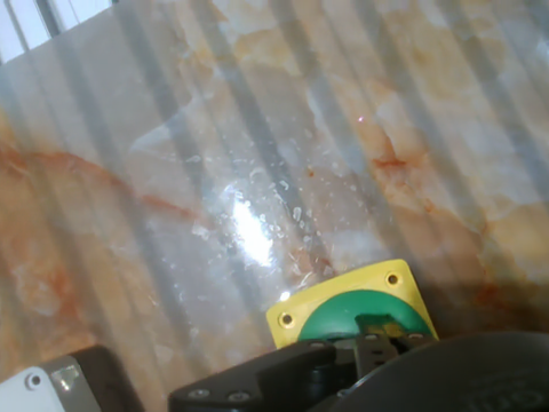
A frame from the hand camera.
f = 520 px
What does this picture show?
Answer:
A dark gripper is close to a yellow object with a round green part, on a shiny, marble-patterned orange and white surface crossed by striped shadows.
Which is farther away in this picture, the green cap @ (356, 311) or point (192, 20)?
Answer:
Point (192, 20) is farther.
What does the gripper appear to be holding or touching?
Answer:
It appears to be at the green part of a yellow object, though whether it is gripping it isn't clear.
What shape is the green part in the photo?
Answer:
Round, partly hidden
